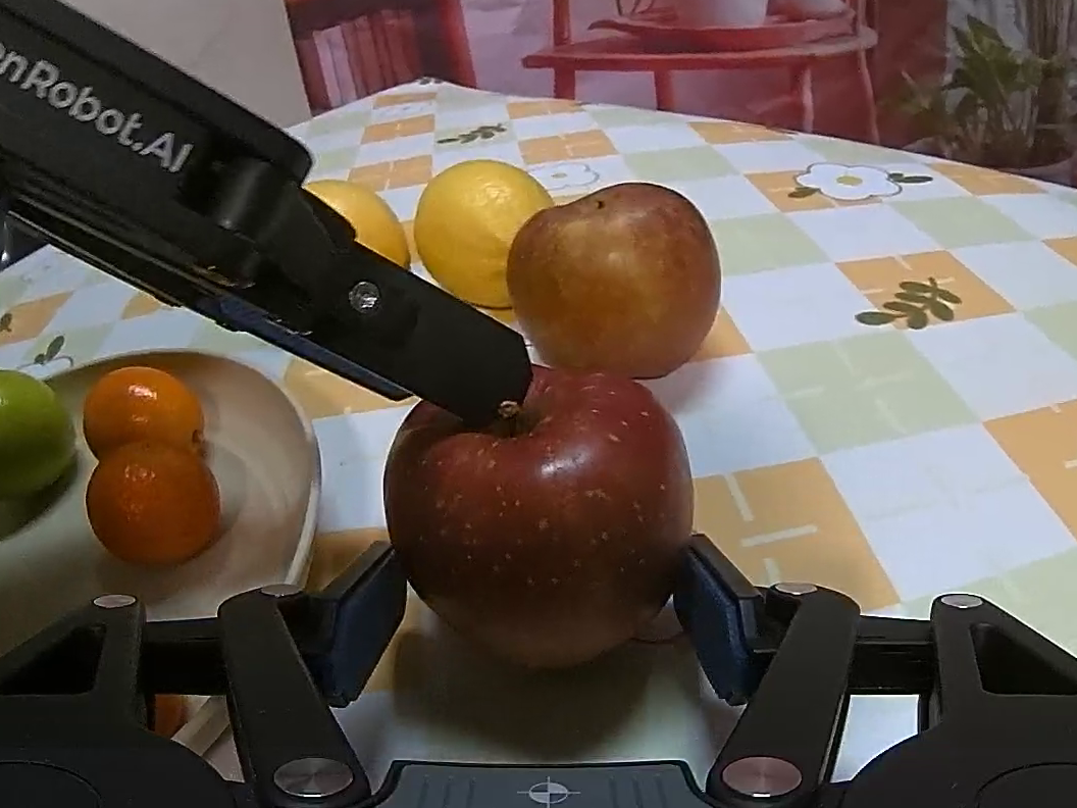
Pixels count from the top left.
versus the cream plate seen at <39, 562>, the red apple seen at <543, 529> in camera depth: closer
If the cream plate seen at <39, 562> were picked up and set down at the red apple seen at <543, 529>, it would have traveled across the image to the right.
